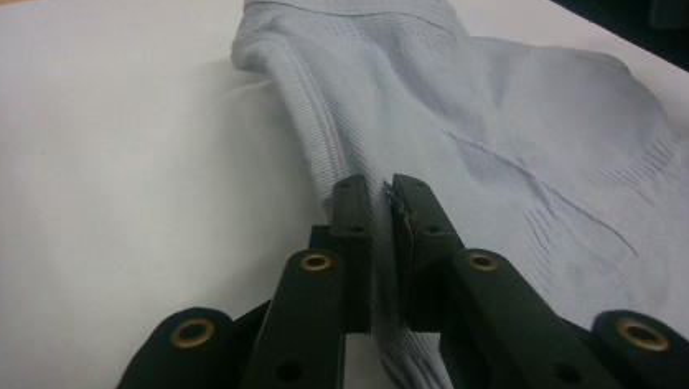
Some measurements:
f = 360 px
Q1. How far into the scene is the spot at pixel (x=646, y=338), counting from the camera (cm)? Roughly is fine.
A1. ~6 cm

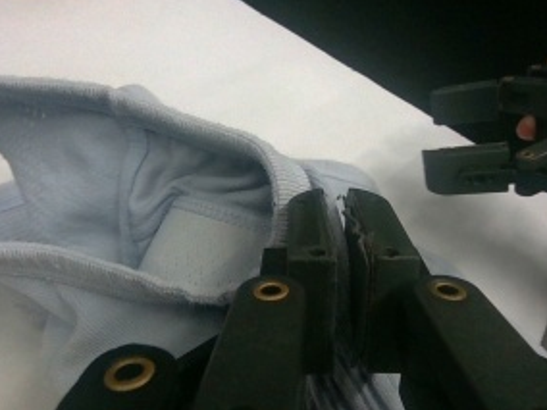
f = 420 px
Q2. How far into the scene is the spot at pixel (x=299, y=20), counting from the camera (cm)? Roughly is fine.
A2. ~57 cm

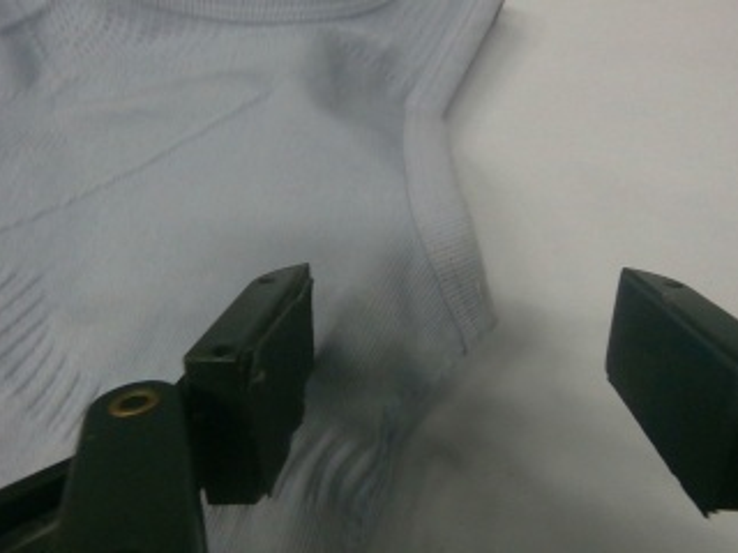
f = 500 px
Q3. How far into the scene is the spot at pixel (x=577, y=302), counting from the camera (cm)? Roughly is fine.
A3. ~16 cm

